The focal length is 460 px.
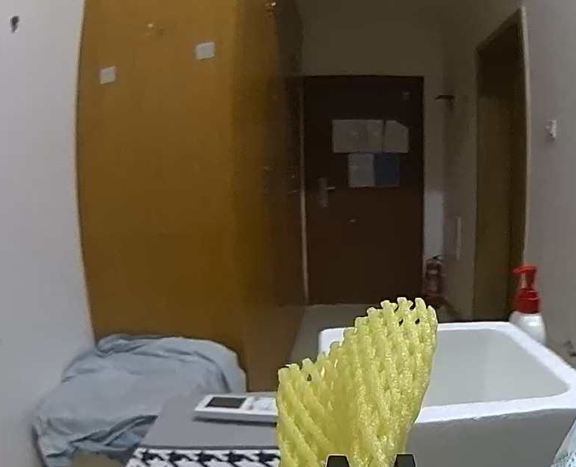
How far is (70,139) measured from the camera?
148.9 centimetres

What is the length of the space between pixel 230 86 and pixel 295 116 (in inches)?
84.02

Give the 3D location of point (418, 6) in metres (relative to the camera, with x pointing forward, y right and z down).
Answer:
(3.381, 0.959, -1.954)

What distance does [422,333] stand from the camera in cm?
14.8

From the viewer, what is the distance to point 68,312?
4.704 ft

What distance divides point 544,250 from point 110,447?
1.885 meters

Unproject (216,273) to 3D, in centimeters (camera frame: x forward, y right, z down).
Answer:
(151.6, -23.8, 12.7)

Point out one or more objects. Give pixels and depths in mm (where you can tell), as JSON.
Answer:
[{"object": "white foam box", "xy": [484, 376], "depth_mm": 356}, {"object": "remote", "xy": [235, 407], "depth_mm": 555}, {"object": "yellow foam fruit net", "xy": [366, 398]}]

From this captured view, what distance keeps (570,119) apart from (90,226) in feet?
6.140

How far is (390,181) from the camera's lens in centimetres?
391.8

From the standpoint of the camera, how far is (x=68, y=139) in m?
1.469

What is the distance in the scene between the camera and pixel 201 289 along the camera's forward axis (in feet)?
5.015

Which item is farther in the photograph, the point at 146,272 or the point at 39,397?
the point at 146,272

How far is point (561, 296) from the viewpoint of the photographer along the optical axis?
1.645 m

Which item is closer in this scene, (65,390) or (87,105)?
(65,390)

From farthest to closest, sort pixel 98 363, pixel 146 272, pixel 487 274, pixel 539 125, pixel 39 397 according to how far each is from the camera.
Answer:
pixel 487 274 > pixel 539 125 > pixel 146 272 > pixel 98 363 > pixel 39 397

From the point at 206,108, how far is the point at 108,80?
402 millimetres

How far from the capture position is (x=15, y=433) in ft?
3.400
